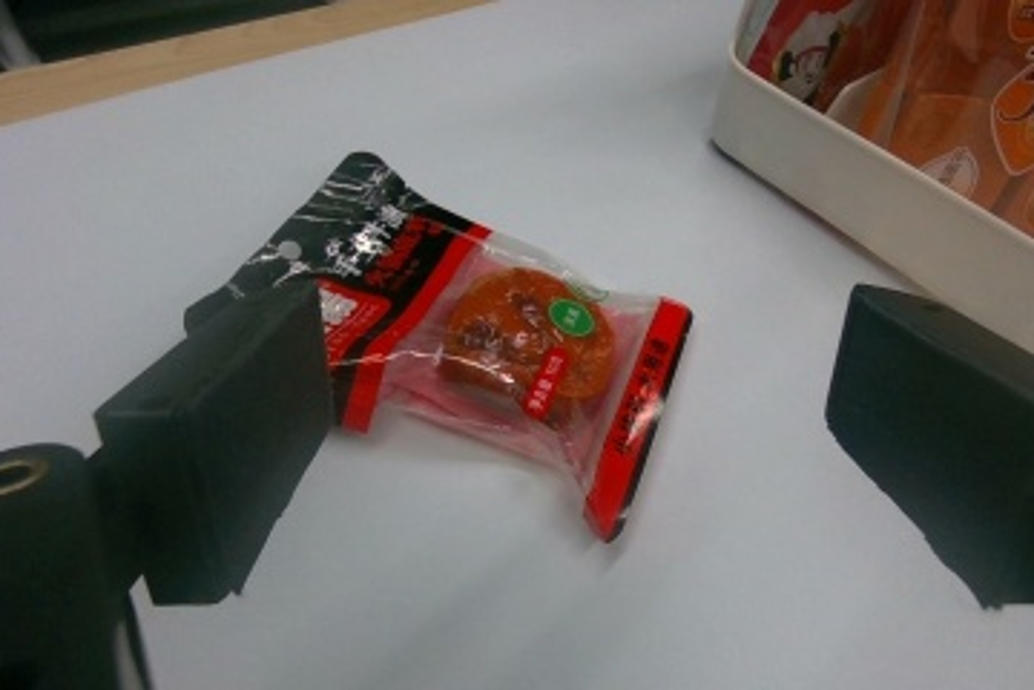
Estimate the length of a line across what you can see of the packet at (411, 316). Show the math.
Real size ≈ 15.4 cm
Opposite edges: (265, 246), (653, 433)
Size in pixels = sqrt((653 - 265)^2 + (433 - 246)^2) = 431 px
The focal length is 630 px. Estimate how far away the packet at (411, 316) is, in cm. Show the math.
Depth = focal length * real size / size in pixels = 630 * 15.4 / 431 = 22.5 cm
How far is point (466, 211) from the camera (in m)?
0.280
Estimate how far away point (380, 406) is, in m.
0.209
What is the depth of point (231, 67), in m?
0.322
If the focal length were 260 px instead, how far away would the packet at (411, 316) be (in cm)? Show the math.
Depth = focal length * real size / size in pixels = 260 * 15.4 / 431 = 9.3 cm
